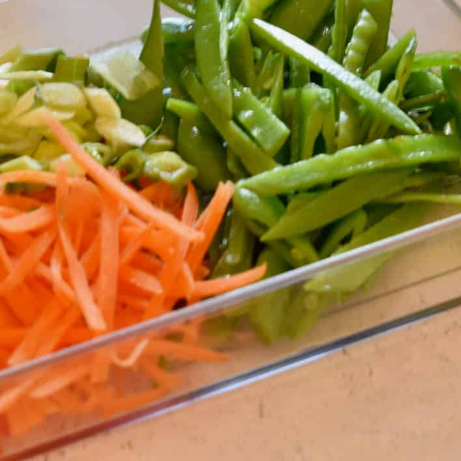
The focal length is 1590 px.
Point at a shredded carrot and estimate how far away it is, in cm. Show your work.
Position in the image: (118, 184)
Opposite edges: (43, 118), (193, 241)
Size in pixels = sqrt((193 - 43)^2 + (241 - 118)^2) = 194 px
True size: about 6.2 cm
Distance = focal length * true size / size in pixels = 1590 * 6.2 / 194 = 50.8 cm
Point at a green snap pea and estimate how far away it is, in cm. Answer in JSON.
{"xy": [356, 163], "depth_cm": 52.0}
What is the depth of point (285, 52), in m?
0.551
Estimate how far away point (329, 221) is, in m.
0.519
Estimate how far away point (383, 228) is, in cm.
52.4
